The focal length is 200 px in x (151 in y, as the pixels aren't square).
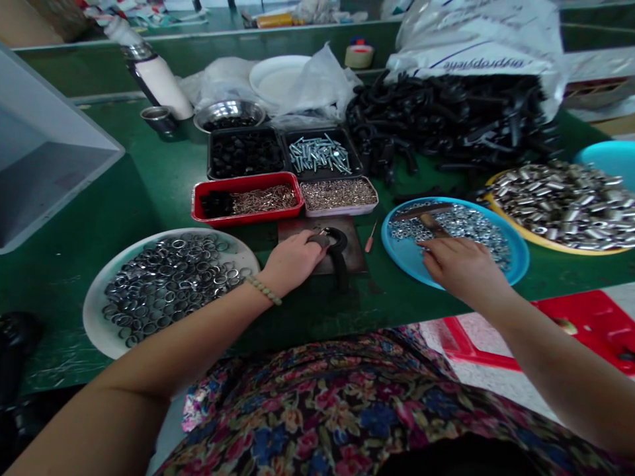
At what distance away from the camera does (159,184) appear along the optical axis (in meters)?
0.45

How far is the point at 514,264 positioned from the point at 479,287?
195 millimetres

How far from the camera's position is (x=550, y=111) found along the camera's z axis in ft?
1.69

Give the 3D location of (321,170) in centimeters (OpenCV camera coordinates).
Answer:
(0.8, -22.2, 49.4)

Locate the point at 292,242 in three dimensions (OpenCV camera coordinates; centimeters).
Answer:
(-3.9, 0.7, 30.0)

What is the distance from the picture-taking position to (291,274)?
0.28 m

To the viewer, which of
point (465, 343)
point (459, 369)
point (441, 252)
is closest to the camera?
point (441, 252)

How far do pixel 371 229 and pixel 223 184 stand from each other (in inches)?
12.79

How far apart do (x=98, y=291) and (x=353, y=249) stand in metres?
0.45

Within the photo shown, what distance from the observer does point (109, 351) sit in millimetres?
270

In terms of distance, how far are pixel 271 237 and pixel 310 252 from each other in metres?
0.15

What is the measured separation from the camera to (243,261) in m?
0.37

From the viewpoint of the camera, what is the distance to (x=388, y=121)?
20.27 inches

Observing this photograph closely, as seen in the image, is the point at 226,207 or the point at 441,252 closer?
the point at 441,252

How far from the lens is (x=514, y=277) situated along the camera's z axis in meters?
0.38

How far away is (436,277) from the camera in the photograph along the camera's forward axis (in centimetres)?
30.7

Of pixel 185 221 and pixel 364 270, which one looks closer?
pixel 364 270

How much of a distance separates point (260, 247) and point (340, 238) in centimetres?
15.6

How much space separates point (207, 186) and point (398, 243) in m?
0.40

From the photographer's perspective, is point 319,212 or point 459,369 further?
point 459,369

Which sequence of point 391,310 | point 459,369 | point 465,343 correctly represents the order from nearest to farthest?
point 391,310 → point 465,343 → point 459,369

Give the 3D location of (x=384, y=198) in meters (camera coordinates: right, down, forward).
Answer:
(0.151, -0.121, 0.471)

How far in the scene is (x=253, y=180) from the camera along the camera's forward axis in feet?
1.28
